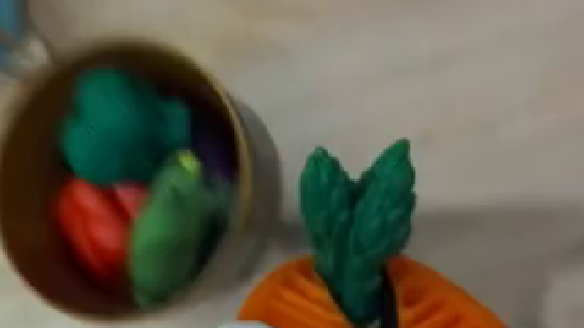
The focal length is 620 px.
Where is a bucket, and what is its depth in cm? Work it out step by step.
Location: (31, 173)
Endpoints: (90, 47), (173, 306)
Size in pixels = √((173 − 90)² + (306 − 47)²) = 272 px
Real size ≈ 13.9 cm
Distance = focal length × real size / size in pixels = 620 × 13.9 / 272 = 31.7 cm
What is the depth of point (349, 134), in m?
0.367
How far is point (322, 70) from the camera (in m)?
0.374
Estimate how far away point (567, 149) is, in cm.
33.2
